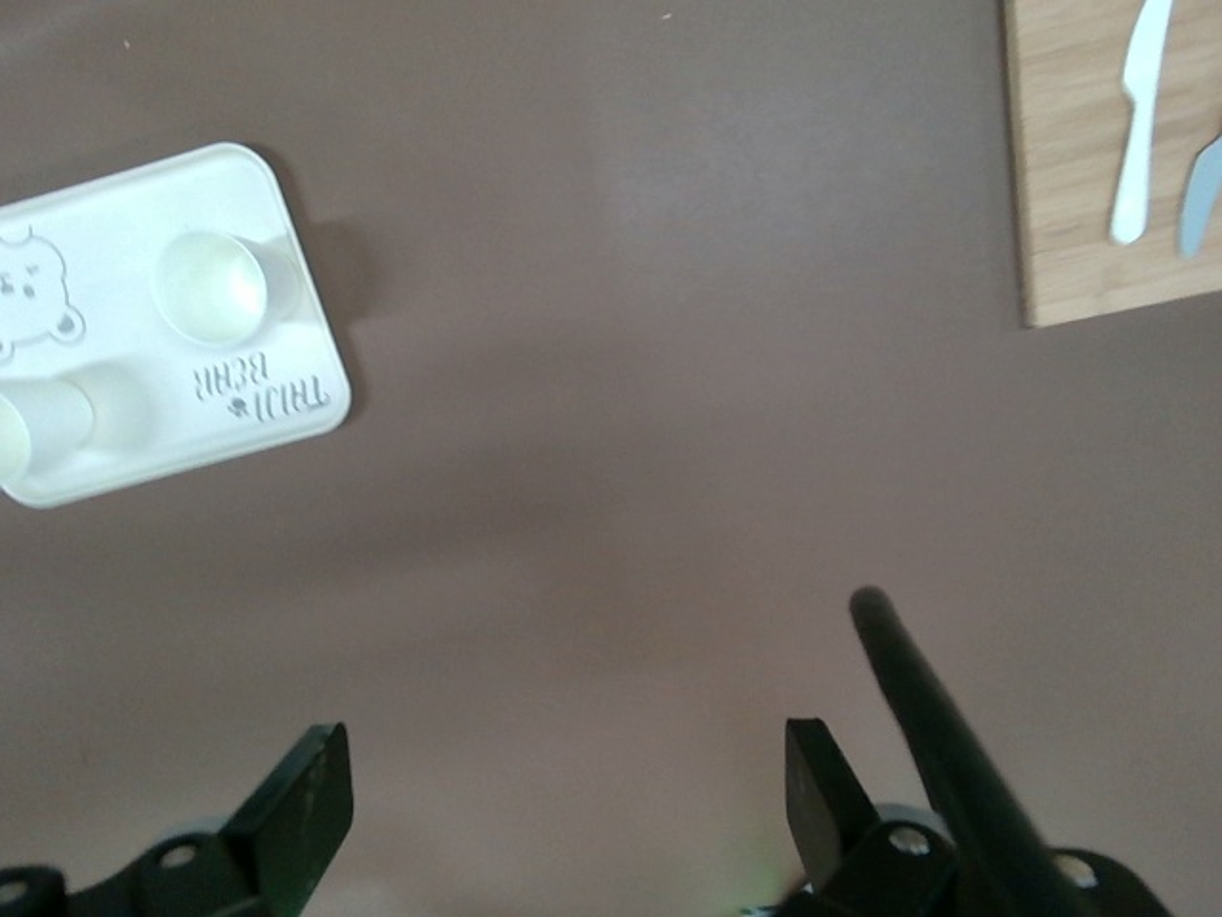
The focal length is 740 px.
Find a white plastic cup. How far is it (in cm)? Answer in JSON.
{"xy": [48, 411], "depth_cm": 53.8}
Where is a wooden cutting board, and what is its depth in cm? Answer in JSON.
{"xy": [1072, 109], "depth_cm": 51.1}
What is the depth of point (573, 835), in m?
0.699
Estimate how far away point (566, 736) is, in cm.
67.0
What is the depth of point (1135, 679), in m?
0.644
